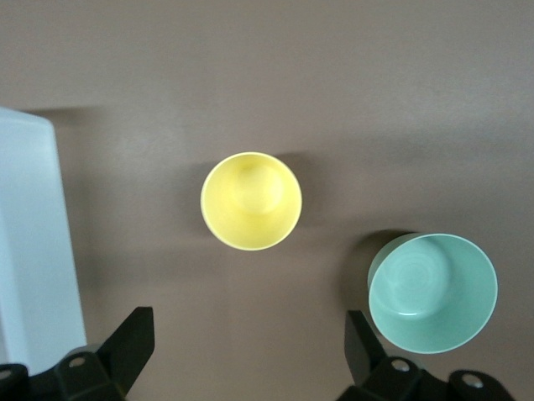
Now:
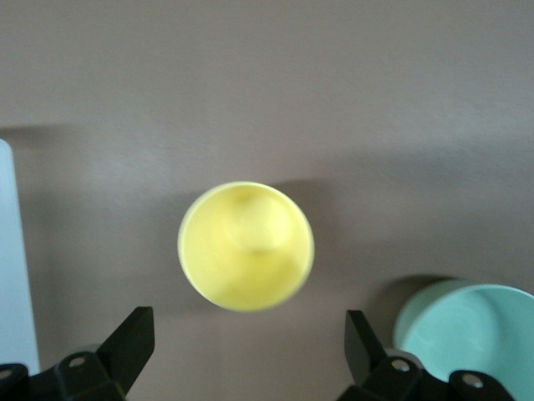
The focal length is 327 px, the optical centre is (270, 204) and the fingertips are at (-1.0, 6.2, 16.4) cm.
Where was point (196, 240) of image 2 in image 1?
[212, 199]
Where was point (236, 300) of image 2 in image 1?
[242, 251]
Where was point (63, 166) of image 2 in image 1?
[96, 141]
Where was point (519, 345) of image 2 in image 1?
[463, 283]
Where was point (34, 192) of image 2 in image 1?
[73, 165]
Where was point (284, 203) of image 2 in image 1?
[280, 171]
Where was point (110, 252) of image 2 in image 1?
[138, 215]
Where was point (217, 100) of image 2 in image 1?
[225, 86]
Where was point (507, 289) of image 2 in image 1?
[450, 236]
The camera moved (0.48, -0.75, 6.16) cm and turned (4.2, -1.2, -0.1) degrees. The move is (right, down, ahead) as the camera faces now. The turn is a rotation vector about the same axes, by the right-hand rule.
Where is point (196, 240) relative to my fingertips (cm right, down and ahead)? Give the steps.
Same point in image 1: (212, 199)
Lens distortion: small
With the camera's turn undone = (212, 199) rotated by (-4.2, 1.2, 0.1) degrees = (219, 223)
Parallax in x = 219 - 196 = 23 px
Pixels from centre = 219 - 270 = -51 px
Depth = (focal length * move right - pixels from centre * move ahead) / parallax = (327 * 0.48 - (-51) * 6.16) / 23 = (156.96 - (-314.16)) / 23 = 471.12 / 23 = 20.5 cm
Right of the camera = (x - centre x) * depth / focal length = (196 - 270) * 20.5 / 327 = -4.6 cm
Down from the camera = (y - centre y) * depth / focal length = (240 - 204) * 20.5 / 327 = 2.3 cm
From the fingertips = (right, down, depth) - fingertips = (-4.6, 2.3, 20.5) - (-1.0, 6.2, 16.4) = (-3.6, -3.9, 4.1) cm
If I closed now, would that point be between the fingertips? no
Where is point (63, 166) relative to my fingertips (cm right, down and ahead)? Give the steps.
Same point in image 1: (96, 141)
Lens distortion: small
With the camera's turn undone = (96, 141) rotated by (-4.2, 1.2, 0.1) degrees = (107, 166)
Parallax in x = 107 - 63 = 44 px
Pixels from centre = 107 - 270 = -163 px
Depth = (focal length * move right - pixels from centre * move ahead) / parallax = (327 * 0.48 - (-163) * 6.16) / 44 = (156.96 - (-1004.08)) / 44 = 1161.04 / 44 = 26.4 cm
Right of the camera ≈ -16.9 cm
Down from the camera ≈ -3.1 cm
From the fingertips = (right, down, depth) - fingertips = (-16.9, -3.1, 26.4) - (-1.0, 6.2, 16.4) = (-15.9, -9.3, 10.0) cm
If I closed now, would that point be between the fingertips? no
